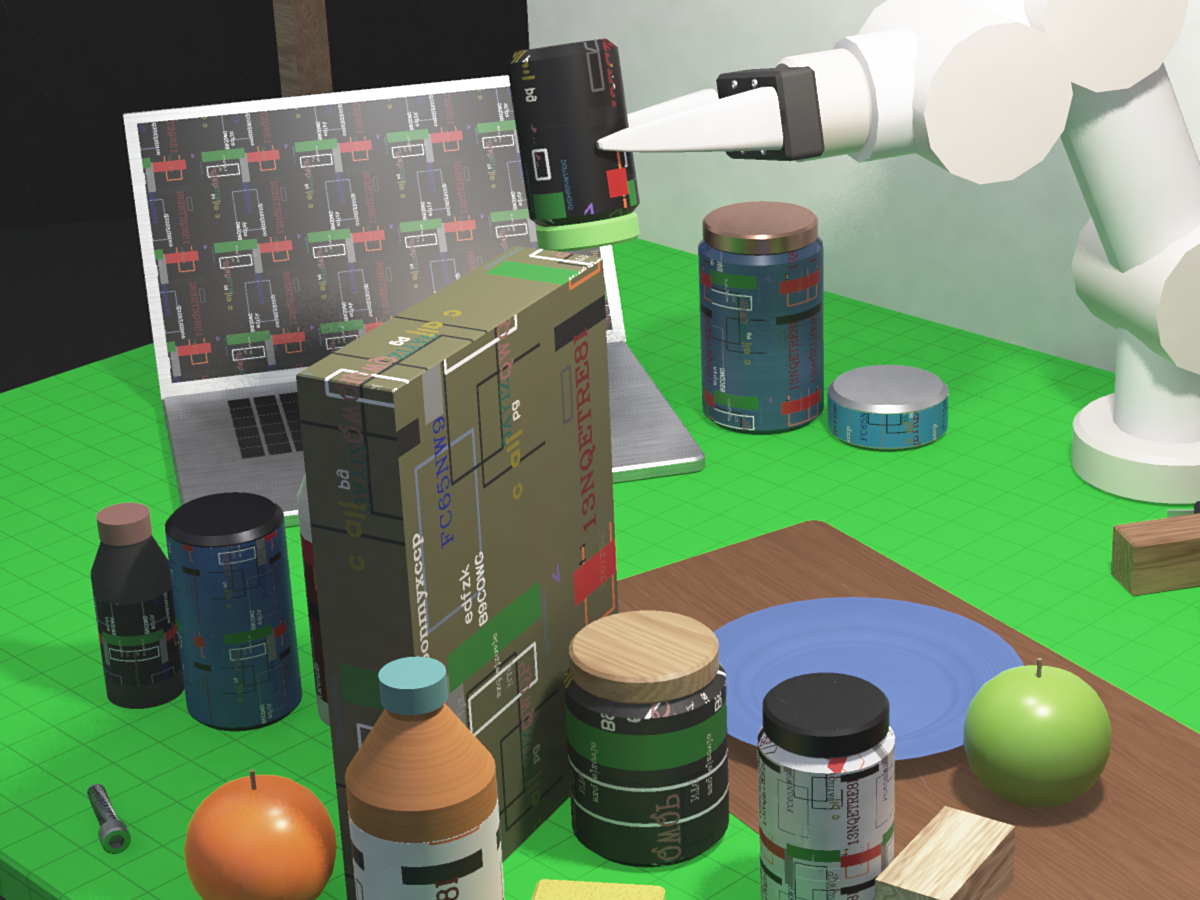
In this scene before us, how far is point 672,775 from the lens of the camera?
1.202 meters

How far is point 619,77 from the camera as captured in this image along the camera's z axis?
139.9cm

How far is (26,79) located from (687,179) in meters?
2.706

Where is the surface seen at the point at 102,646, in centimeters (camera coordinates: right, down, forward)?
(-28.6, 11.3, 139.6)

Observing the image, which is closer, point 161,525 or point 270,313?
point 161,525

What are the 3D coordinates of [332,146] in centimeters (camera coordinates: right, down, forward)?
(-20.5, -23.2, 186.2)

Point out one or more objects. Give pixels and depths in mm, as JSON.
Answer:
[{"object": "can", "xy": [888, 408], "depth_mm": 1680}, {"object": "bolt", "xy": [108, 821], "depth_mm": 1261}]

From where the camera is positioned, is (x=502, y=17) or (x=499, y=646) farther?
(x=502, y=17)

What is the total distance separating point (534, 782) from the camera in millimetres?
1253

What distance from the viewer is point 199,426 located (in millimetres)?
1759

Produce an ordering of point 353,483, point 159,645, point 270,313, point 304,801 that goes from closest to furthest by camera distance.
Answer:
point 353,483 → point 304,801 → point 159,645 → point 270,313

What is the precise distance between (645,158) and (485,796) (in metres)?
1.107

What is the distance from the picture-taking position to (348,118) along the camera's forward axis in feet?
6.127

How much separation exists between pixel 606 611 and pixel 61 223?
3.509 metres

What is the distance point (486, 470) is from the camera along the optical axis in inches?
45.60

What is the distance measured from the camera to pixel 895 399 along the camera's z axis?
5.547 feet

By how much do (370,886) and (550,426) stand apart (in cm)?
24.9

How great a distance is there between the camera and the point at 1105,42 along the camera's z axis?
4.757 feet
